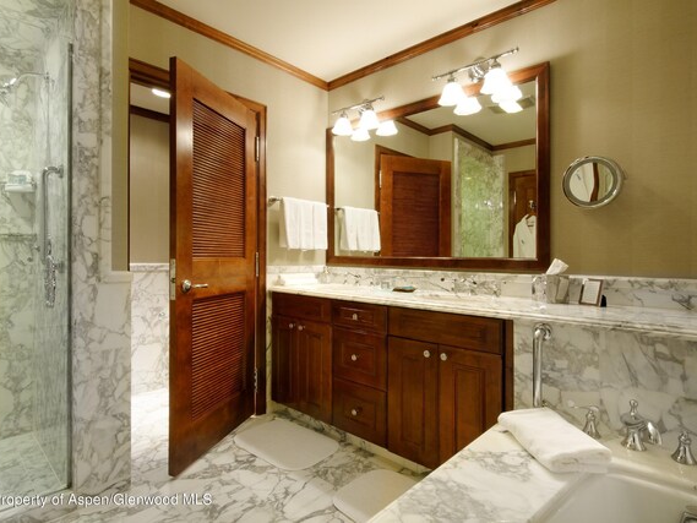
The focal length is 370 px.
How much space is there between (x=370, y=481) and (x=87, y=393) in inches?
54.0

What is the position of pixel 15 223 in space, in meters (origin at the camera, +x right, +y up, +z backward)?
(-1.92, 0.22, -2.05)

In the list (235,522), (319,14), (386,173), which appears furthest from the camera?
(386,173)

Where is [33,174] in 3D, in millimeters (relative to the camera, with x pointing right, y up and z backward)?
(-1778, 490, -2013)

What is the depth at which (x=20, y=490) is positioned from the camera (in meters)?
1.55

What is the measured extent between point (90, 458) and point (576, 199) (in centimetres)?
257

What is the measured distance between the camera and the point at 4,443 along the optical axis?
1967 mm

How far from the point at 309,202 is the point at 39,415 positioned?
2071mm

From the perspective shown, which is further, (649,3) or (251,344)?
(251,344)

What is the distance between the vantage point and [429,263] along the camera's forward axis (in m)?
2.43

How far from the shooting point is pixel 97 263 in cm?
164

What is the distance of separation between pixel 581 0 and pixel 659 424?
1932mm

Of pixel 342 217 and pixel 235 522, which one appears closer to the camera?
pixel 235 522

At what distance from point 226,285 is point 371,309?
2.85ft

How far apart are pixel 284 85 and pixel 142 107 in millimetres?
1205

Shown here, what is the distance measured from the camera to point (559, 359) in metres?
1.41

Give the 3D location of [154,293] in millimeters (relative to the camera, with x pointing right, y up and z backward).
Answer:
(-1526, -251, -2844)

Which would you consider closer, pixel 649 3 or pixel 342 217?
pixel 649 3

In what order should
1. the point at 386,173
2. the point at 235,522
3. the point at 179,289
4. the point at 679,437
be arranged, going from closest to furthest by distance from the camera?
1. the point at 679,437
2. the point at 235,522
3. the point at 179,289
4. the point at 386,173

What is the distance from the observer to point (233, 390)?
2233mm

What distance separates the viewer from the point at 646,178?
5.65 ft

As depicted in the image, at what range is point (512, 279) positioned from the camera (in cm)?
209

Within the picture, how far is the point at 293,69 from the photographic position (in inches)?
109
